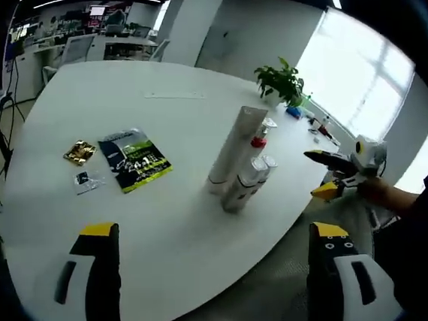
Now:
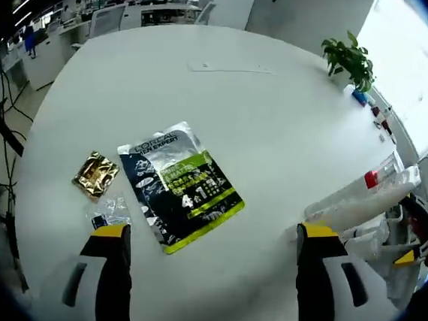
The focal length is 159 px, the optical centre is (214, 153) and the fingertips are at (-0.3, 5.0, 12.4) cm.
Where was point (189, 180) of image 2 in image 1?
[139, 154]
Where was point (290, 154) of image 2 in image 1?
[207, 145]
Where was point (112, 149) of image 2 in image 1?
[92, 138]
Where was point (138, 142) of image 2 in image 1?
[109, 135]
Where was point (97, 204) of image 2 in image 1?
[81, 167]
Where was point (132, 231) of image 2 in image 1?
[104, 181]
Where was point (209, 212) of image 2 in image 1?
[151, 170]
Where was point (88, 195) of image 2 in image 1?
[75, 163]
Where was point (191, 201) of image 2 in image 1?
[140, 164]
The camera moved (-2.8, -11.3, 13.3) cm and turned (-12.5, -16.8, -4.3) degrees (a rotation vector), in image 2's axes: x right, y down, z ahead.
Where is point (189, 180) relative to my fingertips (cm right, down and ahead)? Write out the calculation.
Same point in image 1: (139, 154)
Lens distortion: small
Without the rotation = (139, 154) rotated by (12.5, 16.8, 4.3) degrees = (191, 116)
Parallax in y = 116 − 180 = -64 px
Pixels from centre = 116 − 153 = -37 px
Depth = (focal length × move down − pixels from centre × move ahead) ÷ parallax = (159 × (-11.3) − (-37) × 13.3) ÷ (-64) = (-1796.7 − (-492.1)) ÷ (-64) = -1304.6 ÷ (-64) = 20.4 cm
Right of the camera = (x − centre x) × depth ÷ focal length = (189 − 214) × 20.4 ÷ 159 = -3.2 cm
Down from the camera = (y − centre y) × depth ÷ focal length = (180 − 153) × 20.4 ÷ 159 = 3.5 cm
Offset = (right, down, depth) − fingertips = (-3.2, 3.5, 20.4) − (-0.3, 5.0, 12.4) = (-2.9, -1.5, 8.0) cm
Would the fingertips close on that exact spot? no
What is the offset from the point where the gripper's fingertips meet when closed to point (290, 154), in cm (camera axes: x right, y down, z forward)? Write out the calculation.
Same point in image 1: (207, 145)
Lens distortion: small
Without the rotation = (207, 145) rotated by (12.5, 16.8, 4.3) degrees = (257, 109)
Parallax in y = 109 − 154 = -45 px
Pixels from centre = 109 − 153 = -44 px
Depth = (focal length × move down − pixels from centre × move ahead) ÷ parallax = (159 × (-11.3) − (-44) × 13.3) ÷ (-45) = (-1796.7 − (-585.2)) ÷ (-45) = -1211.5 ÷ (-45) = 26.9 cm
Right of the camera ≈ 13.8 cm
Down from the camera ≈ 0.1 cm
Offset = (right, down, depth) − fingertips = (13.8, 0.1, 26.9) − (-0.3, 5.0, 12.4) = (14.1, -4.9, 14.5) cm
Would the fingertips close on that exact spot? no
